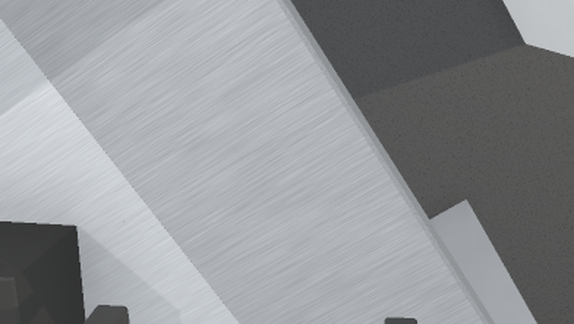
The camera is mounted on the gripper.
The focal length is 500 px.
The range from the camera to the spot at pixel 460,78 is 1044mm.
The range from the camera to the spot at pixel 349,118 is 212mm.
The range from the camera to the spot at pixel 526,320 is 721mm.
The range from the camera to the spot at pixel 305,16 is 1044mm.
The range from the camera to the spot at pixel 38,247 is 224mm.
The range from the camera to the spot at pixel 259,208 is 231mm.
